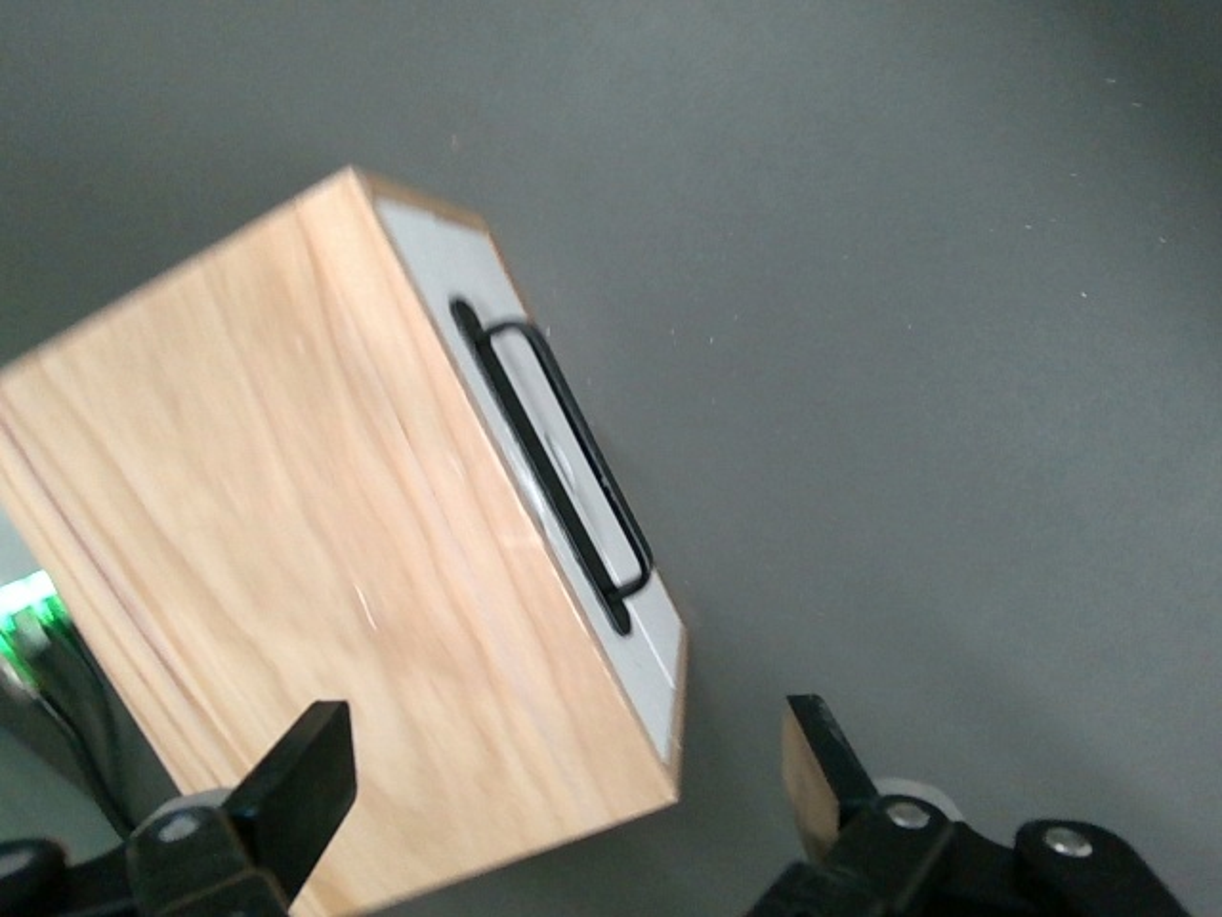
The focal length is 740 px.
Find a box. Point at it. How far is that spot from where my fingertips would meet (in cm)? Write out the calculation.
Where the fingertips would meet: pixel (570, 746), depth ≈ 16.4 cm
Box: pixel (327, 554), depth ≈ 36.9 cm
Ahead = object depth − fingertip depth = 36.9 − 16.4 = 20.5 cm
Right of the fingertips ≈ -13.4 cm
Down from the fingertips ≈ -1.8 cm
Straight-line distance = √(ahead² + right² + down²) = √(20.5² + (-13.4)² + (-1.8)²) = 24.6 cm
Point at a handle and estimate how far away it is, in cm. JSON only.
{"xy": [590, 455], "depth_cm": 39.6}
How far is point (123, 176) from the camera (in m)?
0.559
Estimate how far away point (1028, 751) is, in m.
0.573
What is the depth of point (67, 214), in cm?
57.1
